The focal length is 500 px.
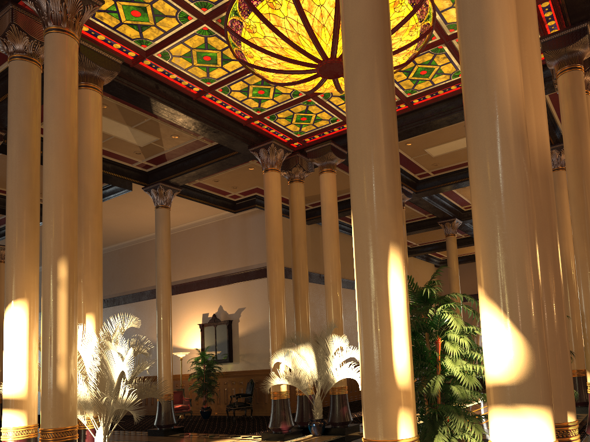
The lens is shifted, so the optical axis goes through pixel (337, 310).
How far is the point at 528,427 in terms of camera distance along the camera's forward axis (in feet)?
8.73

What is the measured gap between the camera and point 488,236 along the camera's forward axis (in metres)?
2.83

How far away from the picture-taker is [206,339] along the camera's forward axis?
51.9 ft

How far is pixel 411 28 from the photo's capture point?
6.84 meters

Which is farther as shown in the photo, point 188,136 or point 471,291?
point 471,291

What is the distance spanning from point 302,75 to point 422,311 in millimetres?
5217

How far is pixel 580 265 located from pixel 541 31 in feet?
11.8

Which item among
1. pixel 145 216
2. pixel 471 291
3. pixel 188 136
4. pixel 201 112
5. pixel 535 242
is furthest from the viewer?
pixel 471 291

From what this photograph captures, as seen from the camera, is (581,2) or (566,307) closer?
(581,2)

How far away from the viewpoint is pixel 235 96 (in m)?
8.84

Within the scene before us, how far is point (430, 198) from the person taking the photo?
14.6 metres

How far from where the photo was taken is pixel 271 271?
991 centimetres

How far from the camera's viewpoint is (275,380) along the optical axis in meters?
9.56

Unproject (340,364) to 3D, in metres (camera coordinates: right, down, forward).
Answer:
(0.13, 1.07, 9.97)

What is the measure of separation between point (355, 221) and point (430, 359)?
3.97 feet

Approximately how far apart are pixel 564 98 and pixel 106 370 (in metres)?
7.16

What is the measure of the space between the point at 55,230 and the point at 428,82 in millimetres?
6500

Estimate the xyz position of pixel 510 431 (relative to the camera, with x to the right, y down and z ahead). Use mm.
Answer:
(956, 653, 2698)

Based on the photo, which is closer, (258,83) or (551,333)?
(551,333)

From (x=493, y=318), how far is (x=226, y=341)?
1327 centimetres

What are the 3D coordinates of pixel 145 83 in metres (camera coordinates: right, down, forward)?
(-3.09, -3.64, 8.04)

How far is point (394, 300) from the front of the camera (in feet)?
10.5

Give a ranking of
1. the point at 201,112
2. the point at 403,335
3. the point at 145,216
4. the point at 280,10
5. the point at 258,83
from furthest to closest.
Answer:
the point at 145,216, the point at 201,112, the point at 258,83, the point at 280,10, the point at 403,335
